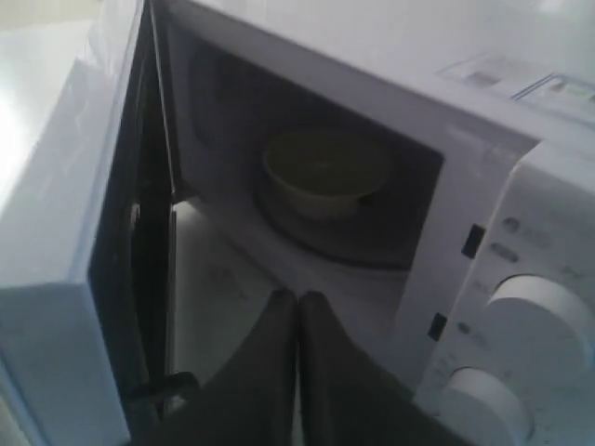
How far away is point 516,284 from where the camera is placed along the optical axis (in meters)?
0.194

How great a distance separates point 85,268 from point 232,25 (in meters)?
0.241

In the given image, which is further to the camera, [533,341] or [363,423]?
[533,341]

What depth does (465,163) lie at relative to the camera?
8.41 inches

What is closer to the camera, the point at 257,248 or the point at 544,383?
the point at 544,383

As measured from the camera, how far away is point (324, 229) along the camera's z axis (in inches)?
16.09

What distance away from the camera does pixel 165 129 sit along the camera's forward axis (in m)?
0.419

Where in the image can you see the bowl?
(325, 171)

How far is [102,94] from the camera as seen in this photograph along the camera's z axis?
0.197 metres

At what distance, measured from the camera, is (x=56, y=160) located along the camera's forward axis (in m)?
0.153

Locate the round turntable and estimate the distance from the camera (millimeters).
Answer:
(372, 243), 403 millimeters

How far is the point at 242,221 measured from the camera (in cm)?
42.4

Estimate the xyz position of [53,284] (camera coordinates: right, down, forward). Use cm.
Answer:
(-5.8, 1.9, 11.1)

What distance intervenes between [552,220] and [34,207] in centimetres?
17.8

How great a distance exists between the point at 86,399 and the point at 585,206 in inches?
6.96

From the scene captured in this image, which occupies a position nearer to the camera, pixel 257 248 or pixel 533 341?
pixel 533 341

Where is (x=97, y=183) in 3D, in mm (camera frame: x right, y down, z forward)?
(-62, -6, 145)

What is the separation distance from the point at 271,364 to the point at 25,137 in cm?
68.5

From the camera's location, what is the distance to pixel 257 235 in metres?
0.410
